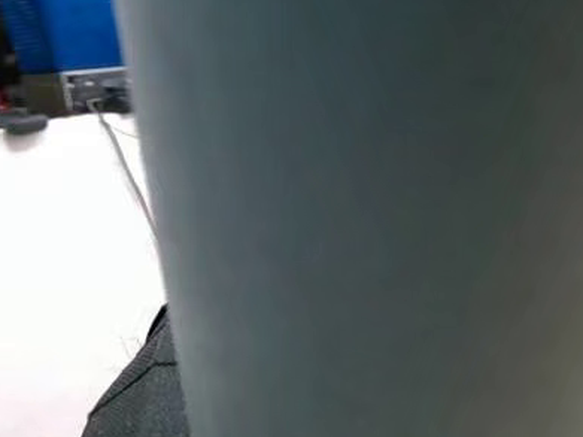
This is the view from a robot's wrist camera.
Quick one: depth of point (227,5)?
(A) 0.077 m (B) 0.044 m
B
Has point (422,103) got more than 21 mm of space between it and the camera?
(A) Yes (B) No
A
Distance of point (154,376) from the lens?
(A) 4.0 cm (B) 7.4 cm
B
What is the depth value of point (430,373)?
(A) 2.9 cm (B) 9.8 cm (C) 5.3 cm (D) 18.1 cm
C
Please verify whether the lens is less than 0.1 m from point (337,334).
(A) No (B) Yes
B
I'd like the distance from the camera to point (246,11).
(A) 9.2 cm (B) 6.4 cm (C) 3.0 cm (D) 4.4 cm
D
